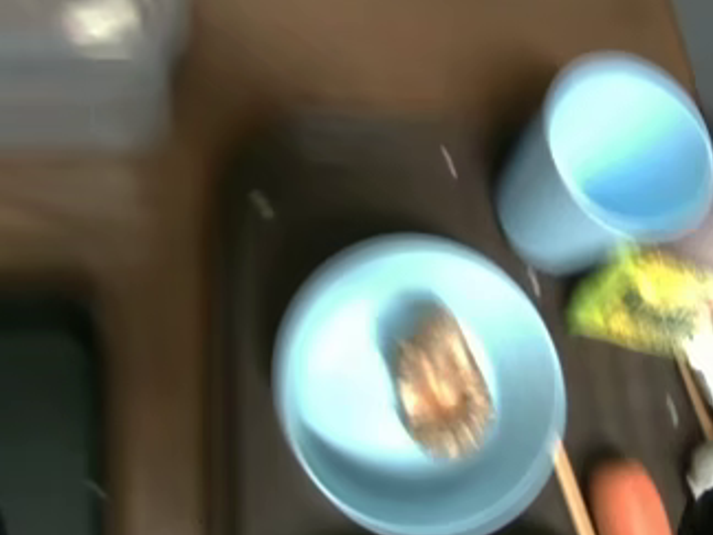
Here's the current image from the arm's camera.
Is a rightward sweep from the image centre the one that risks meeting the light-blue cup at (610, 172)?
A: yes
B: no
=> A
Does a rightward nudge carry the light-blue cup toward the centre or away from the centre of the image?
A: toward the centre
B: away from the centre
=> B
